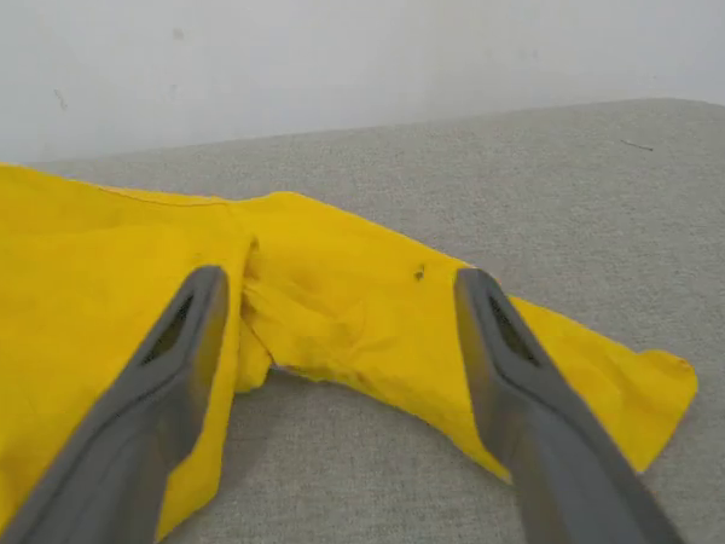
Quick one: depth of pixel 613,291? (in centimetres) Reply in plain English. Maybe 27.7 cm.
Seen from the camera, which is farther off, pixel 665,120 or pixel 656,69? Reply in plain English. I think pixel 656,69.
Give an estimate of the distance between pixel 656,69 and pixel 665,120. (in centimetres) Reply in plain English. 16.1 cm
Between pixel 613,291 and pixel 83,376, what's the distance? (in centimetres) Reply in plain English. Roughly 22.6 cm.
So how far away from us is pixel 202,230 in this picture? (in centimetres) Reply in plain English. Maybe 26.6 cm.
